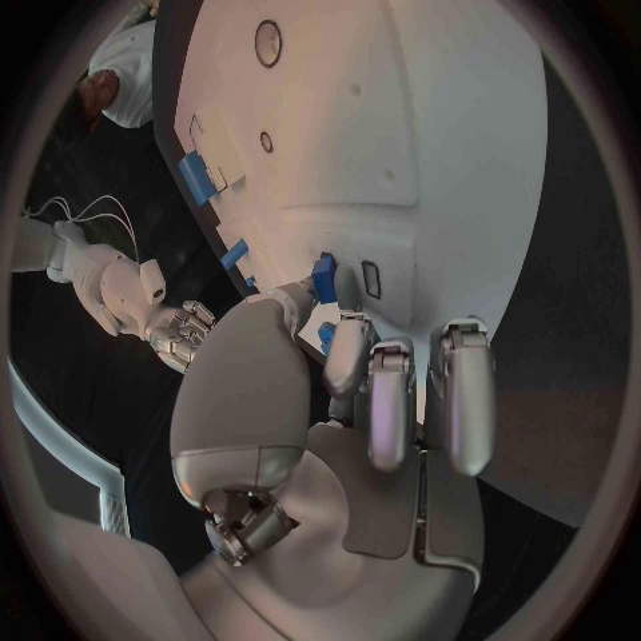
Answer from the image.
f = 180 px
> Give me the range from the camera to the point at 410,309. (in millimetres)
That's 114 millimetres.
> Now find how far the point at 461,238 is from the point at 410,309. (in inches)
Just about 2.1 inches.
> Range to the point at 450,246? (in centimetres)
7.3 centimetres, roughly.
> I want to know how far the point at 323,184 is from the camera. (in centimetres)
Looks like 9.4 centimetres.
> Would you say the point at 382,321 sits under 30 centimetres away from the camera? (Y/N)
Y
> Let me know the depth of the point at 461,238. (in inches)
I'd estimate 2.7 inches.
